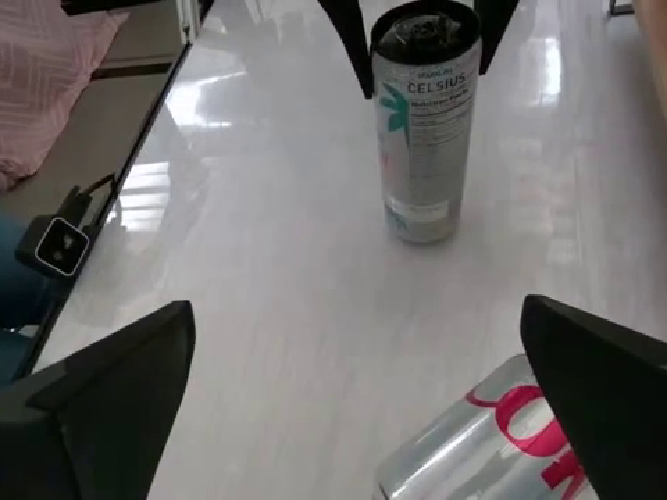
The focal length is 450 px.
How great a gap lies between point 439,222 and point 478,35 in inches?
5.19

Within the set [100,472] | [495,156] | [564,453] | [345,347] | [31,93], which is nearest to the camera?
[100,472]

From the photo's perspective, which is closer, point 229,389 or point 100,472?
point 100,472

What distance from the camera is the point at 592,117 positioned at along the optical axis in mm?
364

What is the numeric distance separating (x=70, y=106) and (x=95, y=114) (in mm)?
215

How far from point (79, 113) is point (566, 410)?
252.2 cm

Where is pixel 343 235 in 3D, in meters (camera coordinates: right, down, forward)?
(0.008, -0.012, 0.367)

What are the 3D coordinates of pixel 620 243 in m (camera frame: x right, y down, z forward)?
(0.194, -0.004, 0.309)

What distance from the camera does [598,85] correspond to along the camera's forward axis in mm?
378

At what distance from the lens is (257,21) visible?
0.555 metres

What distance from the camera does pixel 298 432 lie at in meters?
0.298

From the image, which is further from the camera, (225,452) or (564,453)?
(225,452)

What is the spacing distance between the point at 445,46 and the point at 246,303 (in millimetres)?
234

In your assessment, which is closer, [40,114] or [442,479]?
[442,479]

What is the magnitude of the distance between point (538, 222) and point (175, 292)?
0.293 metres

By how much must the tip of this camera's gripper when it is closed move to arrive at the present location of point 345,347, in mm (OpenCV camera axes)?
(2, 51, 210)

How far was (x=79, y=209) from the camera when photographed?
0.423 metres

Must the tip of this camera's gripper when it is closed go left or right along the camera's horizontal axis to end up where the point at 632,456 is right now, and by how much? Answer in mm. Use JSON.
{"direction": "right", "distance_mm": 45}

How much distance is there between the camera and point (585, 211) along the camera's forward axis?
32.7cm

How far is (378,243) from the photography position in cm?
35.5

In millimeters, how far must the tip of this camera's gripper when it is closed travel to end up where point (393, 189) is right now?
199

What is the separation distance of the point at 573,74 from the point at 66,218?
469 mm

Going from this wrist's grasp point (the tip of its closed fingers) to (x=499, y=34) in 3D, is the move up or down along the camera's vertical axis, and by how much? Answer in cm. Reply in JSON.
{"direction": "up", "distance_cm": 12.5}

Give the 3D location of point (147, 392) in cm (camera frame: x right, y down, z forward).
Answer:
(-3.3, 2.5, 7.8)

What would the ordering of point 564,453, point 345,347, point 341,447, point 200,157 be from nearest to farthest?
point 564,453, point 341,447, point 345,347, point 200,157

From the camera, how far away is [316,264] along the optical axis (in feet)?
1.178

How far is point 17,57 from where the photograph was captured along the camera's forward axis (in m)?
1.952
